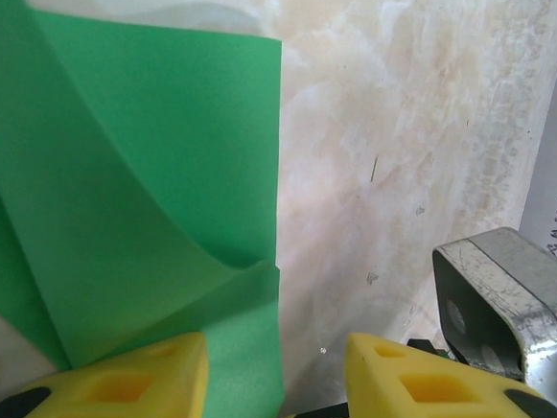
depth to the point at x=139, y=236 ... 7.3 centimetres.
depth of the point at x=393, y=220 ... 17.7 centimetres.
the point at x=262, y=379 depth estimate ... 11.7 centimetres.
